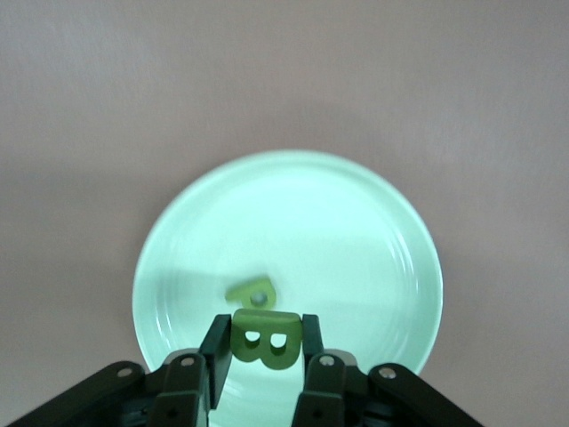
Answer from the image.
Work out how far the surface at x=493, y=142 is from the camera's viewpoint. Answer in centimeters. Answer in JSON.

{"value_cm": 23.6}

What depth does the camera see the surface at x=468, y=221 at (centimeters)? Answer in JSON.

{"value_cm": 24.4}

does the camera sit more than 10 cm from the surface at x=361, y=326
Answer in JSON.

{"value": true}

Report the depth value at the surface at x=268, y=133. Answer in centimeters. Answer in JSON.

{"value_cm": 22.6}

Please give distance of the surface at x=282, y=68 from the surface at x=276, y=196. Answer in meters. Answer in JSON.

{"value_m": 0.081}

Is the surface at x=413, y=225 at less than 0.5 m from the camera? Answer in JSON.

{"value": true}

